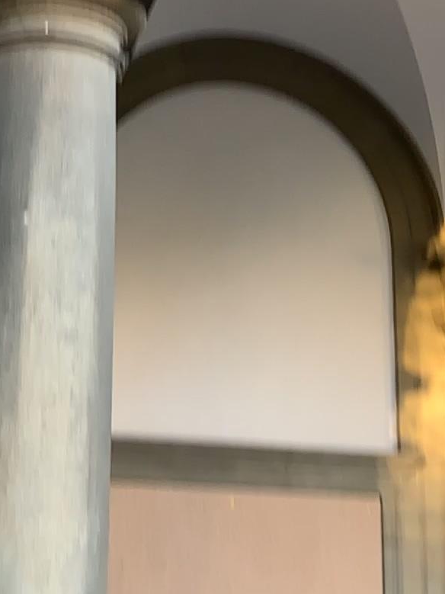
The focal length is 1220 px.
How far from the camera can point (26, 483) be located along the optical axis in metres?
2.71

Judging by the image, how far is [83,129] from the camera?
290cm

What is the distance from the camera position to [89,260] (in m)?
2.82

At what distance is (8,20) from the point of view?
291 centimetres
